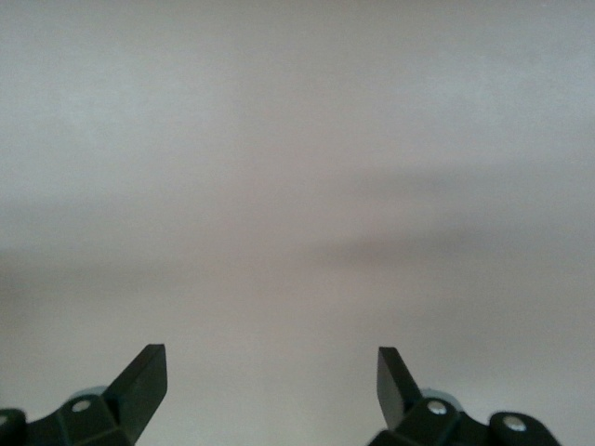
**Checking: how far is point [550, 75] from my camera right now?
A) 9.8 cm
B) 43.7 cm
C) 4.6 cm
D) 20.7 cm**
B

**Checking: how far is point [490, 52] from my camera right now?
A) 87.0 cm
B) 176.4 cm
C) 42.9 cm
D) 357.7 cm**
C

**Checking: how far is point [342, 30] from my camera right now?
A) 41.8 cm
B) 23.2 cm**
A

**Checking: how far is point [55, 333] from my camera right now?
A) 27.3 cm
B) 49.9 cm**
B

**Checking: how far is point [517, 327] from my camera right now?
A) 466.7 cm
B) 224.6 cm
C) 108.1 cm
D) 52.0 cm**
D

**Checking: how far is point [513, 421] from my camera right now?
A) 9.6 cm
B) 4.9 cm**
A

